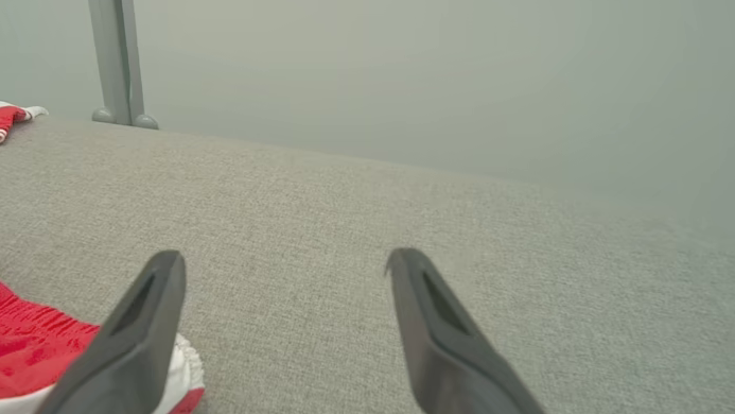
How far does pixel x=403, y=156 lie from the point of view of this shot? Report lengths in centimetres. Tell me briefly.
Seen from the camera, pixel x=403, y=156 lies at a depth of 74 centimetres.
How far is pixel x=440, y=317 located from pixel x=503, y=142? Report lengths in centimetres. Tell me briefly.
The Euclidean distance from pixel x=440, y=317 to pixel x=503, y=142 measures 66 centimetres.
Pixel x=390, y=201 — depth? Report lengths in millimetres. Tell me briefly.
Pixel x=390, y=201 sits 368 millimetres from the camera.
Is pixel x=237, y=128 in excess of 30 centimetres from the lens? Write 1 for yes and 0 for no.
1
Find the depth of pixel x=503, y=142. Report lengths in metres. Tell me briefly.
From the viewpoint of this photo, pixel x=503, y=142 is 0.72 metres away.
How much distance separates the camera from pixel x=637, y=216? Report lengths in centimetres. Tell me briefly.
The camera is separated from pixel x=637, y=216 by 40 centimetres.
